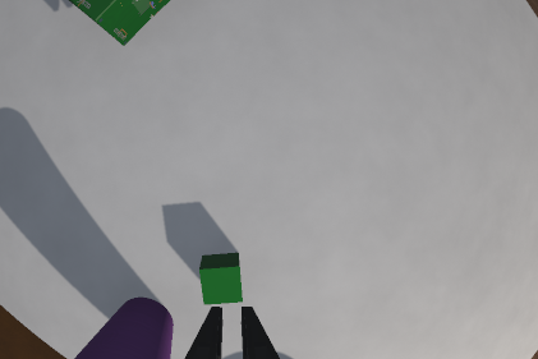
### Shift the hand to face the cup at (125, 357): how much over and up or down?
A. right 6.8 centimeters; down 5.9 centimeters
B. right 6.8 centimeters; up 5.9 centimeters
C. left 6.8 centimeters; up 5.9 centimeters
D. left 6.8 centimeters; down 5.9 centimeters
D.

### How far the fingers are from the surface at (349, 109)?
A. 4.5 centimeters
B. 9.4 centimeters
C. 19.6 centimeters
D. 40.8 centimeters
C.

### how much do i slide the jaws over and up or down so they're lined up on the surface at (518, 291)
A. left 39.0 centimeters; down 10.0 centimeters
B. right 39.0 centimeters; up 10.0 centimeters
C. left 39.0 centimeters; up 10.0 centimeters
D. right 39.0 centimeters; down 10.0 centimeters
D.

